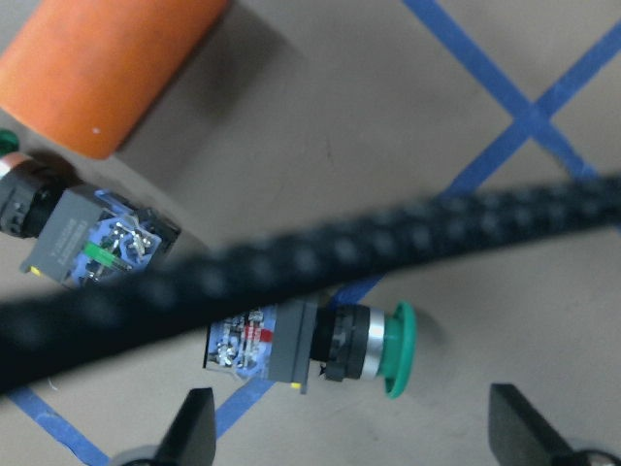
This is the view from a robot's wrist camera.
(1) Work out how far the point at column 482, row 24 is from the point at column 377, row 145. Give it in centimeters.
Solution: I'd say 6.6 cm.
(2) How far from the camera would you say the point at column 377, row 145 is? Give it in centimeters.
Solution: The point at column 377, row 145 sits about 19.1 cm away.
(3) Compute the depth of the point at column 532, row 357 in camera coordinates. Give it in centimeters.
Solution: 20.4 cm or so.
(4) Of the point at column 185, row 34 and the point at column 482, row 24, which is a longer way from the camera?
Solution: The point at column 482, row 24.
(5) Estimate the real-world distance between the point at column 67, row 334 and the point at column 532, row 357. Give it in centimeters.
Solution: Just about 19.7 cm.
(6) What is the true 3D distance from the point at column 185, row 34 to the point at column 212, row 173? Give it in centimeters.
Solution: About 5.5 cm.
